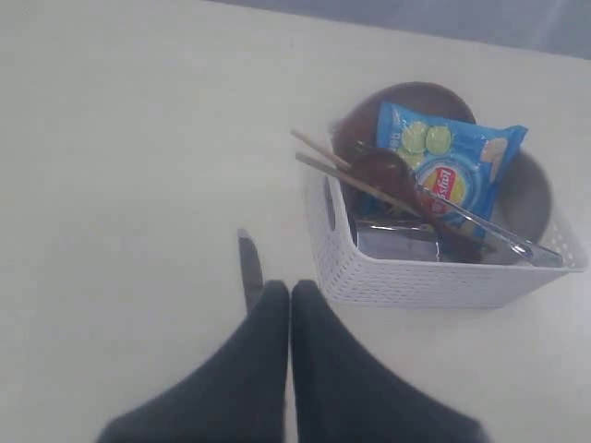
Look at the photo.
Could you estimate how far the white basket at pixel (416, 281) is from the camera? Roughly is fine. 14 in
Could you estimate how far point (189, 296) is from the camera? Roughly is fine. 14 in
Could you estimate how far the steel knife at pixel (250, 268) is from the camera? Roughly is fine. 16 in
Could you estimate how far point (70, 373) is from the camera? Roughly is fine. 12 in
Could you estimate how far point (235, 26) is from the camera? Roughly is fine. 24 in
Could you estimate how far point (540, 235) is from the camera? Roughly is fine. 15 in
